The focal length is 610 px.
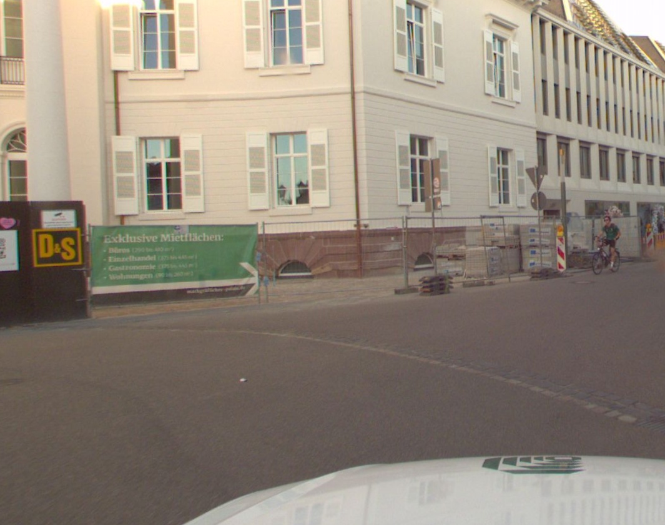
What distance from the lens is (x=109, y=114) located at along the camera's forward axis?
24.4 metres

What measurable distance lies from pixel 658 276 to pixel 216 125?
1617 centimetres

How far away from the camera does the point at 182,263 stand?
15.8m

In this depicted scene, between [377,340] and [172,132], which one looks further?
[172,132]

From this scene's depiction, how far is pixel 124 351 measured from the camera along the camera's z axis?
9677 mm

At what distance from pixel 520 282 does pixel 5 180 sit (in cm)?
1737

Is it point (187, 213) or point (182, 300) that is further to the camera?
point (187, 213)

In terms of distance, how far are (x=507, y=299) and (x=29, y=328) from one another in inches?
379

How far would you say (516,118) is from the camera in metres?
27.6

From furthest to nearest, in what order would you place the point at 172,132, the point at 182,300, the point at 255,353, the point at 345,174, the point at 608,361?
the point at 172,132 → the point at 345,174 → the point at 182,300 → the point at 255,353 → the point at 608,361

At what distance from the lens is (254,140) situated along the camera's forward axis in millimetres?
23261

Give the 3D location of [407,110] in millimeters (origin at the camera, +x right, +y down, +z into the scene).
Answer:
(2921, -5734, 23179)

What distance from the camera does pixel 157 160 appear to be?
80.4 feet

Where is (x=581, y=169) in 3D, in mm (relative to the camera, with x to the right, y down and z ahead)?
(14314, -5295, 32757)

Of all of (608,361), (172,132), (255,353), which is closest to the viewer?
(608,361)

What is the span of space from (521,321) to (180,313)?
26.3ft

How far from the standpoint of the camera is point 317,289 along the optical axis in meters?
19.4

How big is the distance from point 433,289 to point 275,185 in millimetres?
10327

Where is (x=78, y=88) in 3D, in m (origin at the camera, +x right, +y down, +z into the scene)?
(-7.88, -5.82, 23.54)

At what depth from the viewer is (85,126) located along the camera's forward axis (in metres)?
23.6

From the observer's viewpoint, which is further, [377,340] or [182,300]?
[182,300]

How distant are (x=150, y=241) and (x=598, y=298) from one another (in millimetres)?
10135

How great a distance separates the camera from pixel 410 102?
75.8 feet
